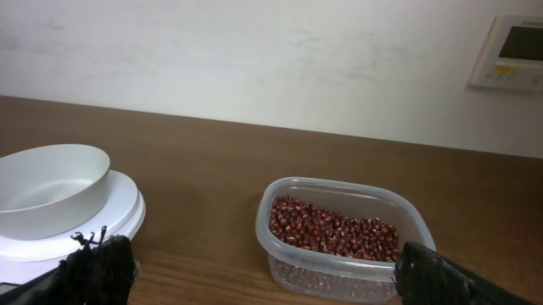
1. The white bowl seen at <53, 190>: how far in front of the fingers, along the direction the hand points? A rough figure will do. Use a full sentence.
Along where the gripper points, the separation between its tips and the white bowl seen at <53, 190> is 20 centimeters.
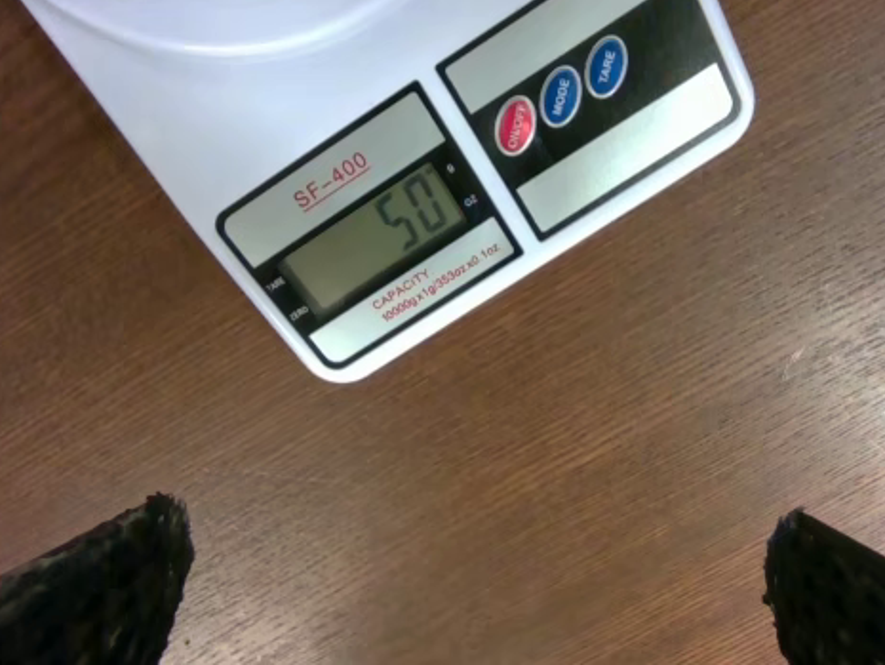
2. The display: how far in front of the fingers, along the direction the hand points? A rough figure will do. Use a full sentence.
Along where the gripper points, the separation between its tips and the display is 10 centimeters.
